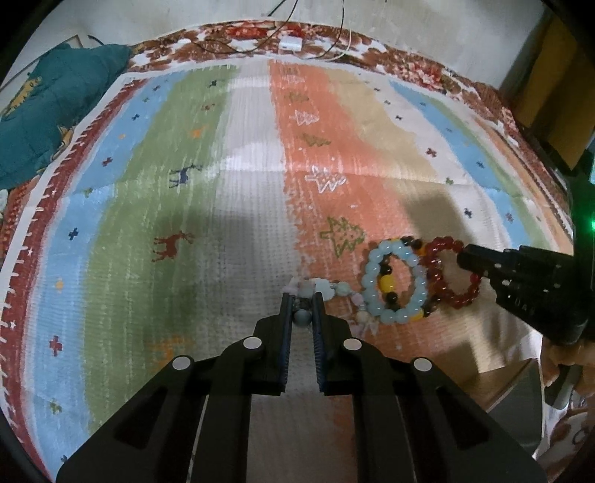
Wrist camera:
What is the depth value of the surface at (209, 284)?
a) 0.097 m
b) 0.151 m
b
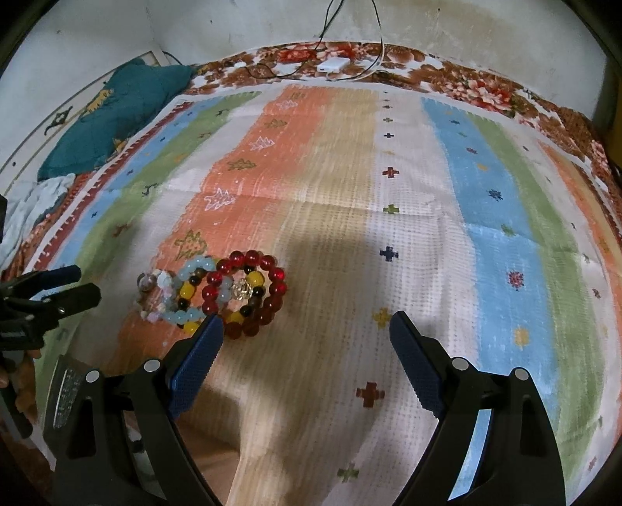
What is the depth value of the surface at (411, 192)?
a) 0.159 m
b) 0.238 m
b
